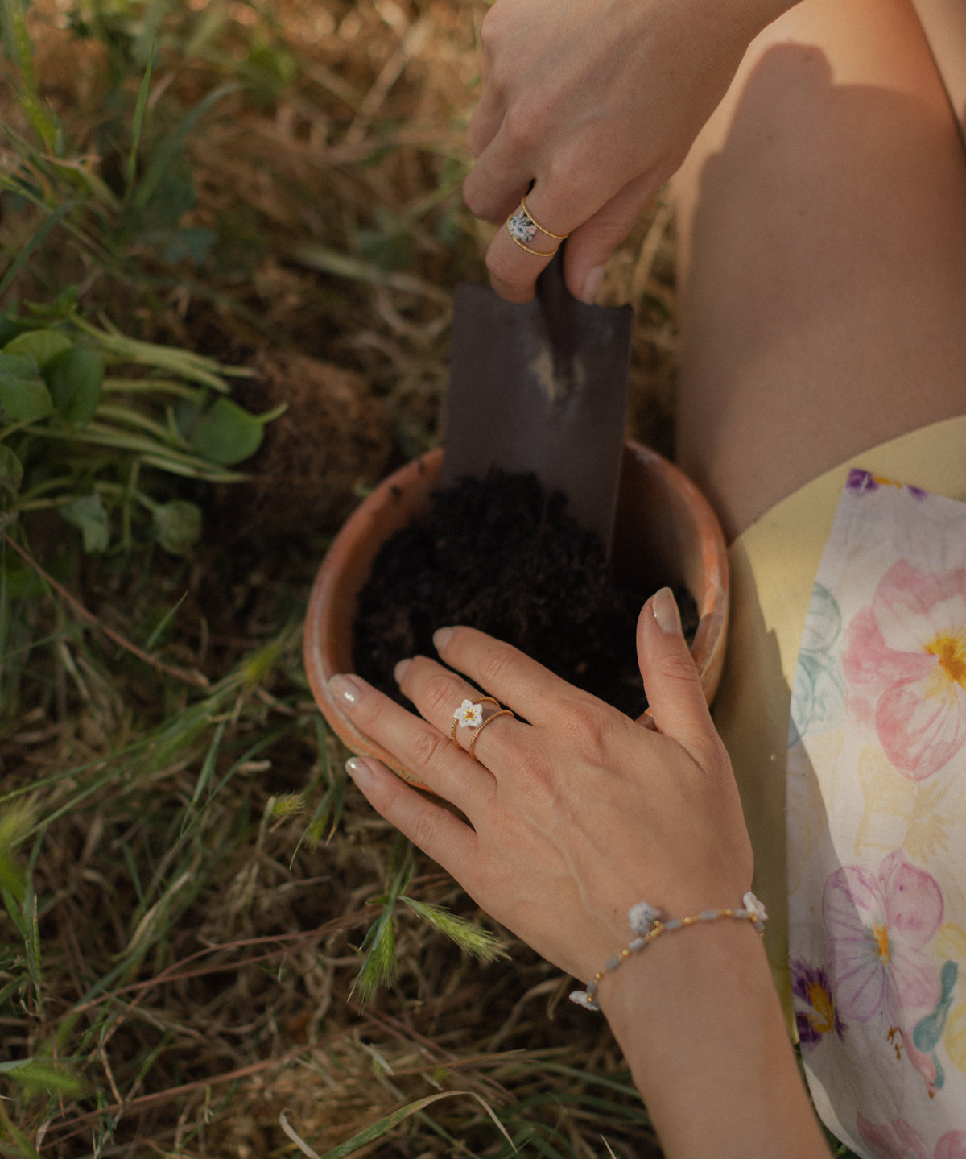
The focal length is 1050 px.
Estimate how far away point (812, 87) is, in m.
0.371
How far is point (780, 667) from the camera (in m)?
0.330
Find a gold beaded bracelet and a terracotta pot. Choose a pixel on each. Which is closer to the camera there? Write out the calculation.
Gold beaded bracelet: at (656, 927), depth ≈ 27.8 cm
Terracotta pot: at (638, 560), depth ≈ 40.0 cm
Depths: 27.8 < 40.0
Answer: gold beaded bracelet
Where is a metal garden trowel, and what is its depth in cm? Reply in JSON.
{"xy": [540, 393], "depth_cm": 39.1}
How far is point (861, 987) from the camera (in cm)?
29.6
